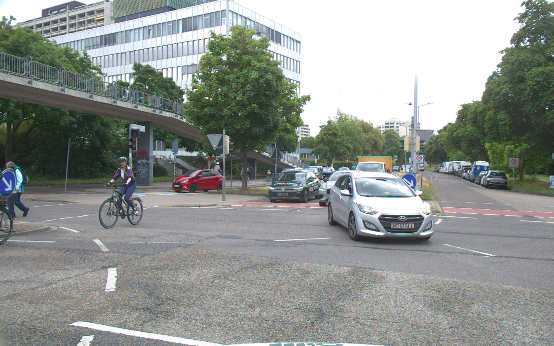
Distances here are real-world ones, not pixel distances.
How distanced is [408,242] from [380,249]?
1348 mm

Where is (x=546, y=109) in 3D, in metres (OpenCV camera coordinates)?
(19.73, -4.31, 34.76)

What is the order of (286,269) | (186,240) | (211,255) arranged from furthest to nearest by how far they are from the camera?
1. (186,240)
2. (211,255)
3. (286,269)

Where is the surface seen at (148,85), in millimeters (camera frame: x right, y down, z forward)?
(-13453, -8170, 47230)

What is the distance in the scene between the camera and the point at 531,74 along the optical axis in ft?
112

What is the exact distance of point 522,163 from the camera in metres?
47.5

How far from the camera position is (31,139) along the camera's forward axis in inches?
1568

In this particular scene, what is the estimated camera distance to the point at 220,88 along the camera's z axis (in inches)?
971

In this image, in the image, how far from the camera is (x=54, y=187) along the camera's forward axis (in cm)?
3255

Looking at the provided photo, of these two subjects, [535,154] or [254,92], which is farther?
[535,154]

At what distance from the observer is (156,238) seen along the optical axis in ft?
33.3

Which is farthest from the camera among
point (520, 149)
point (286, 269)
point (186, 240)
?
point (520, 149)

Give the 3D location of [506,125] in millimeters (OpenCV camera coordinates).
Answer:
(21016, -3968, 43587)

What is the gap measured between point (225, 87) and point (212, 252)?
20530 mm

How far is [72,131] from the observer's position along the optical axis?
35.9 meters

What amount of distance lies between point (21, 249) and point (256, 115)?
59.0 ft

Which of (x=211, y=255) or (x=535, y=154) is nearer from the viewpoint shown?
(x=211, y=255)

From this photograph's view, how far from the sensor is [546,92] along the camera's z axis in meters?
33.3

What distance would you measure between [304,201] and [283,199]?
3.92ft

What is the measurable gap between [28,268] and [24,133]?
4179 centimetres

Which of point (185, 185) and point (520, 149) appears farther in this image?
point (520, 149)

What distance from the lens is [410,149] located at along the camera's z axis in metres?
20.0

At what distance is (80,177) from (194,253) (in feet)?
118
